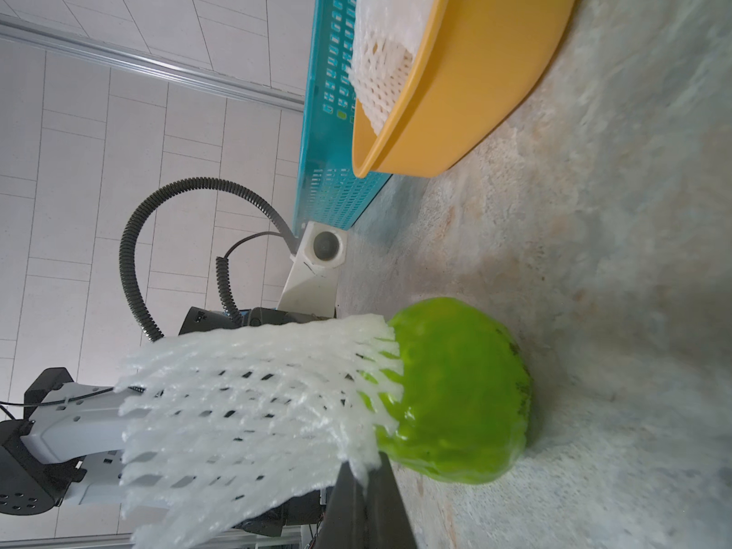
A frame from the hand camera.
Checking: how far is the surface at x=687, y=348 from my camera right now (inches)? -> 3.4 in.
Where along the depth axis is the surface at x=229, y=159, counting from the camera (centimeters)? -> 78.8 cm.
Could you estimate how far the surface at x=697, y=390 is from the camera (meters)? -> 0.082 m.
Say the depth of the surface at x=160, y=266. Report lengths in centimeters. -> 74.7 cm.
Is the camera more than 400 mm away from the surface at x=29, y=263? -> Yes.
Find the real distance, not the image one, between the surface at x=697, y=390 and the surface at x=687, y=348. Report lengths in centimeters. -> 1.0 cm.
